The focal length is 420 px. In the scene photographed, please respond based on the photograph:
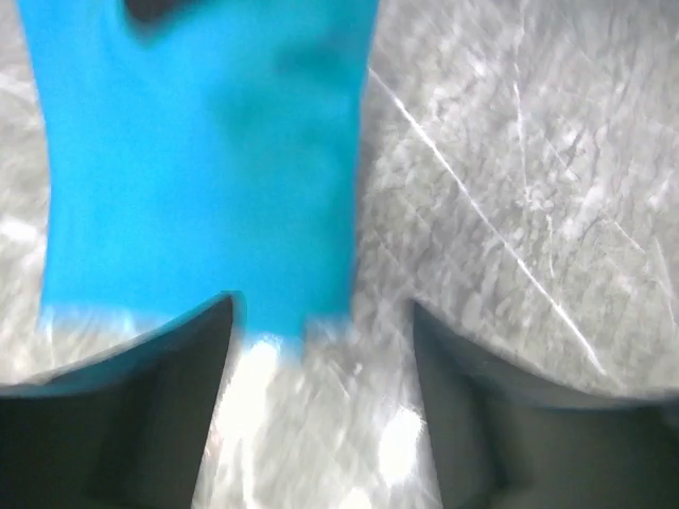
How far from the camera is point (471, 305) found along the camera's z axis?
297mm

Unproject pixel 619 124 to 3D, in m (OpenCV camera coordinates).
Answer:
(0.215, -0.102, 0.314)

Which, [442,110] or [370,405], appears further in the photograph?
[442,110]

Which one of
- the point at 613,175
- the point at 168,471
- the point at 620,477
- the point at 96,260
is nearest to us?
the point at 620,477

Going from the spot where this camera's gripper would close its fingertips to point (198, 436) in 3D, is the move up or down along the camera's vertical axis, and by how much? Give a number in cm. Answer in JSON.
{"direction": "down", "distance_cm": 3.1}

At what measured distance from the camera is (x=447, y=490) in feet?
0.324

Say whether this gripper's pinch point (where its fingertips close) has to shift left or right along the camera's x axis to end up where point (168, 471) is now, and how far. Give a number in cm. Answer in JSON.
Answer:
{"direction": "left", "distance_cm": 3.2}

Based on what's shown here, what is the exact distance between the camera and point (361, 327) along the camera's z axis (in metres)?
0.295

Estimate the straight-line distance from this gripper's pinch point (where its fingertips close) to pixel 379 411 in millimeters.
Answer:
169

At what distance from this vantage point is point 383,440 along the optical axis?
0.286 meters

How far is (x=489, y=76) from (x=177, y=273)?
10.81 inches

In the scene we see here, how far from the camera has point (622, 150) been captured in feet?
1.023

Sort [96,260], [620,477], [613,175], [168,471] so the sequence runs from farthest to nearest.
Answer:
[613,175] → [96,260] → [168,471] → [620,477]

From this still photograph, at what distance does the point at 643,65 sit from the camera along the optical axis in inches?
12.60

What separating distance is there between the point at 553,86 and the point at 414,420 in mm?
272

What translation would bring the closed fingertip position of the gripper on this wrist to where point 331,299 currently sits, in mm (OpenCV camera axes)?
(1, 12, 143)

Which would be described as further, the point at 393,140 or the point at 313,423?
the point at 393,140

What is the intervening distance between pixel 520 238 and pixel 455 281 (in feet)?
0.191

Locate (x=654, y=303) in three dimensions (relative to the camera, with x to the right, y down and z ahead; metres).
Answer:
(0.229, 0.034, 0.298)

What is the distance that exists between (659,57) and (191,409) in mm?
409

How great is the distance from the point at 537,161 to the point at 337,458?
260mm

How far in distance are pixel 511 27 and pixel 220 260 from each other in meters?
0.287

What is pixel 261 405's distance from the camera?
28.9 cm

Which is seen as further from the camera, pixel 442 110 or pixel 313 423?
pixel 442 110

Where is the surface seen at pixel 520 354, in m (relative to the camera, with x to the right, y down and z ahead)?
(0.130, 0.069, 0.293)

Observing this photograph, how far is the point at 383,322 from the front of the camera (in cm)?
29.6

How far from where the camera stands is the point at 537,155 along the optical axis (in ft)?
1.020
